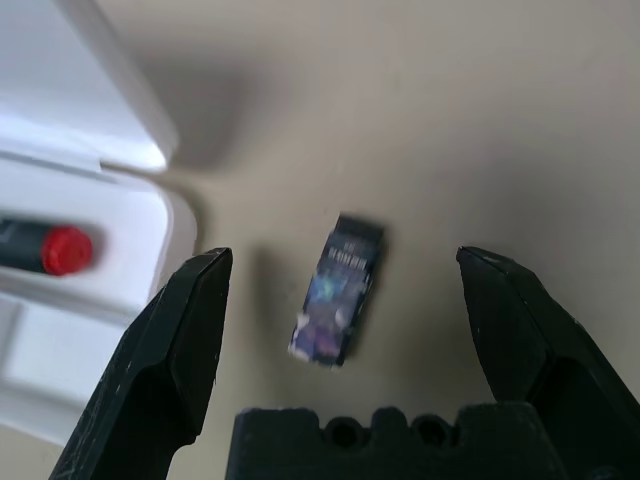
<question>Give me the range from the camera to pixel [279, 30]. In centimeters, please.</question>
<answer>About 14.4 centimeters</answer>
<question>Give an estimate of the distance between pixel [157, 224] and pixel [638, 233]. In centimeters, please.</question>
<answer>About 14.9 centimeters</answer>
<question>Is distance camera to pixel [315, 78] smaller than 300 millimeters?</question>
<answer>Yes</answer>
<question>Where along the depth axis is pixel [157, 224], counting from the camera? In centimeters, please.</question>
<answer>About 13.3 centimeters</answer>
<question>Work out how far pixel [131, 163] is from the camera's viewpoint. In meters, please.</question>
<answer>About 0.124 meters</answer>
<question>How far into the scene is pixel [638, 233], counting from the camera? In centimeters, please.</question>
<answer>About 11.4 centimeters</answer>
